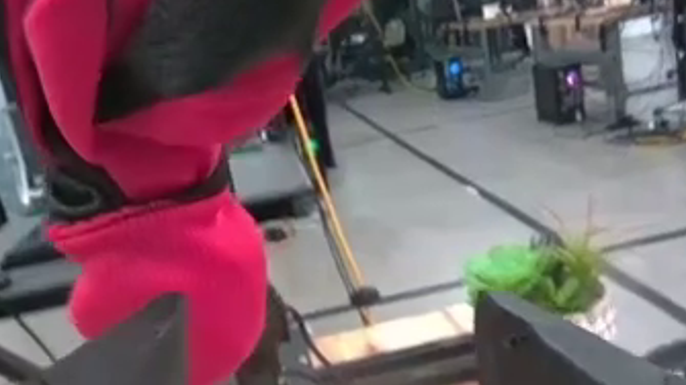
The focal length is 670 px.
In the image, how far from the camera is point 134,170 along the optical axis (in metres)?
0.155

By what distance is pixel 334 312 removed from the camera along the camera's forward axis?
2955 millimetres

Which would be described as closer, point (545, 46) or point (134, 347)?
point (134, 347)

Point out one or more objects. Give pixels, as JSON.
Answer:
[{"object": "red cuff", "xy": [160, 283]}]

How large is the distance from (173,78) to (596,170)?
175.96 inches

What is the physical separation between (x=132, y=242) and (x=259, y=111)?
56mm

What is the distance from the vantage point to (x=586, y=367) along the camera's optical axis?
0.079 m

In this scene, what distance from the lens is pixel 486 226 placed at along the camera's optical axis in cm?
376.9

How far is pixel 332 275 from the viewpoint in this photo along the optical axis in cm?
336.9

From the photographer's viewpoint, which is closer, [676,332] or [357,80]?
[676,332]

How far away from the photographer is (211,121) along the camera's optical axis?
0.456 ft

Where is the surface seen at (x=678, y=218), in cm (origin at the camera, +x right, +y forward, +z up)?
(160.8, 337.0, -12.5)

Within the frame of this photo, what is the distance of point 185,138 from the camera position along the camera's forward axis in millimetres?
144

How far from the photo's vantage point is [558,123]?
5.643m

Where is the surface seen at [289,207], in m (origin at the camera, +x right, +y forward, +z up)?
(-0.100, 1.201, -0.028)

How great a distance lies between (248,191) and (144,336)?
114.9 centimetres

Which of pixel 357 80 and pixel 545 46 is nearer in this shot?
pixel 545 46
